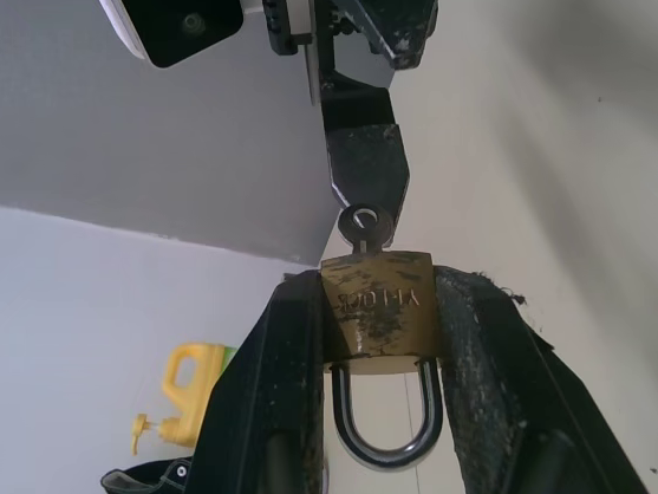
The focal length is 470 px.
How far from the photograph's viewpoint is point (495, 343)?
0.067 m

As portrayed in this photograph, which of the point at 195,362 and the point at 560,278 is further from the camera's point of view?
the point at 195,362

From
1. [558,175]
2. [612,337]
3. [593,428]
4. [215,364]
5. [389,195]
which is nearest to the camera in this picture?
[593,428]

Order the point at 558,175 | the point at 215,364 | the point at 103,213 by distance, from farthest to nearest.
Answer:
the point at 103,213
the point at 215,364
the point at 558,175

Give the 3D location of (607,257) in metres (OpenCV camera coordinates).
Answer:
(0.120, 0.004, 0.197)

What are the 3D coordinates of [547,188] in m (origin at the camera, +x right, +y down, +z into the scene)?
(0.120, -0.032, 0.252)

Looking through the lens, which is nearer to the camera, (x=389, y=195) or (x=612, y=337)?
(x=389, y=195)

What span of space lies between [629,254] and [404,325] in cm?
14.5

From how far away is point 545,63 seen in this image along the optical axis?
0.913ft

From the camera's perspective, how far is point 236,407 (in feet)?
0.210

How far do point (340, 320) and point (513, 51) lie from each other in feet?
0.993

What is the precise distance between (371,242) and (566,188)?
168mm

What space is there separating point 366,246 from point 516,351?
0.053 meters

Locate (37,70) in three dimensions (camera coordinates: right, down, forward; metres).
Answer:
(-0.387, -0.235, 0.613)

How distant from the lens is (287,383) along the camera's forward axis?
6.5 centimetres

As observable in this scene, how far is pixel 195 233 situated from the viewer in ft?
2.889

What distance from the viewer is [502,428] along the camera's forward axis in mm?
61

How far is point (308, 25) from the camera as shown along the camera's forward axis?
5.98 inches

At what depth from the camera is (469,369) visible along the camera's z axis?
73 mm

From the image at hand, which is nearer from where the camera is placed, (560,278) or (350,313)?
(350,313)

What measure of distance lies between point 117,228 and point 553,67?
2.581ft

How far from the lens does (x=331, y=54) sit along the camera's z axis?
15.6cm
